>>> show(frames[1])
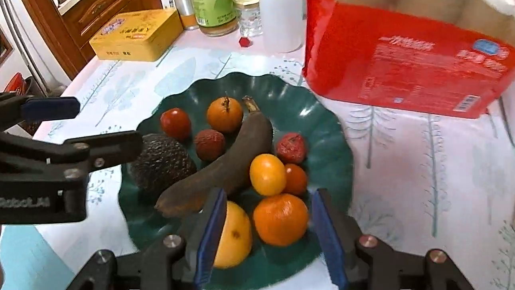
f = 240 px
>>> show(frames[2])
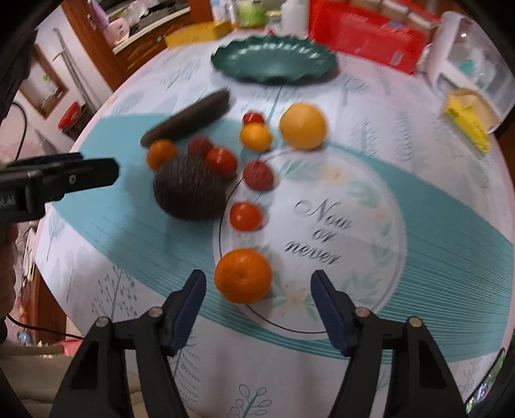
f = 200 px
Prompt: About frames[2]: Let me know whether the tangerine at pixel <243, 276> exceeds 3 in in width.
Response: no

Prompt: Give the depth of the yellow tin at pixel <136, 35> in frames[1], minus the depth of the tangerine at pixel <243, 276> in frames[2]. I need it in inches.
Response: 7.9 in

